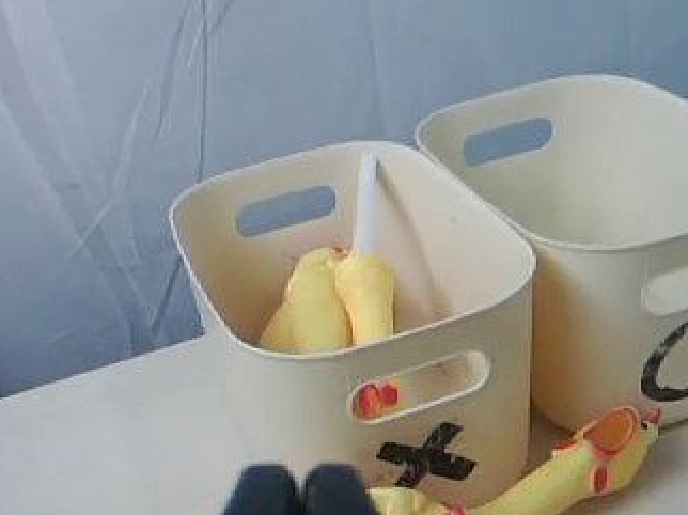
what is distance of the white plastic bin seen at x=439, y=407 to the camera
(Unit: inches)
22.0
